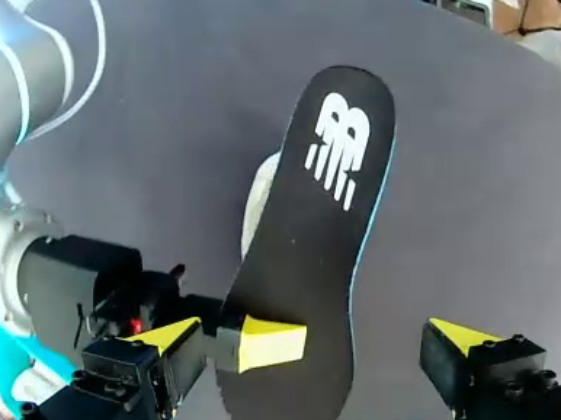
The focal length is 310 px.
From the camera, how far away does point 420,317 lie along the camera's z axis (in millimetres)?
372

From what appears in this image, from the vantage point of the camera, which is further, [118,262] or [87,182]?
[87,182]

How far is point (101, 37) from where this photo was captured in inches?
16.61

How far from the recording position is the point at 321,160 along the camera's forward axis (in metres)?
0.162

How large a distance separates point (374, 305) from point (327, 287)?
0.252 metres

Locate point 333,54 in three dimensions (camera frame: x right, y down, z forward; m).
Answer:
(0.066, -0.206, 0.367)

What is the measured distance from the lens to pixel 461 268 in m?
0.359

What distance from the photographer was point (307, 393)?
172 millimetres

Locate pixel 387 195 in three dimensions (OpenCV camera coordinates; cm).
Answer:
(13.3, -1.8, 36.9)

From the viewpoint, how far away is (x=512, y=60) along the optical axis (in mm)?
322

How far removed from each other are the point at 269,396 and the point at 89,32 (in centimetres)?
63.0

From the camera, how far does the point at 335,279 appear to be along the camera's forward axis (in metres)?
0.163

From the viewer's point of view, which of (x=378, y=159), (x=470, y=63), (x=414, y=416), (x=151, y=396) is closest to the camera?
(x=151, y=396)

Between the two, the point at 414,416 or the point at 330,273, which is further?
the point at 414,416

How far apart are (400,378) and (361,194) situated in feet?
1.199

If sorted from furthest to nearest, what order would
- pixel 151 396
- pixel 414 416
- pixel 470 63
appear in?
pixel 414 416
pixel 470 63
pixel 151 396

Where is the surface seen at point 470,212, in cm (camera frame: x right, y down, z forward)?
(25.0, 0.4, 35.3)

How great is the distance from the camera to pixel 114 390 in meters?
0.062

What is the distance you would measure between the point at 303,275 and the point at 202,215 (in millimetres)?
271

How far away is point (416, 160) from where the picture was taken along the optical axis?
1.181ft

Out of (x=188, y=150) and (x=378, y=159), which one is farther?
(x=188, y=150)

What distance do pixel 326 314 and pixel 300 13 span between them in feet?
1.284

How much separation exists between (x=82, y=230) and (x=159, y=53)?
312mm
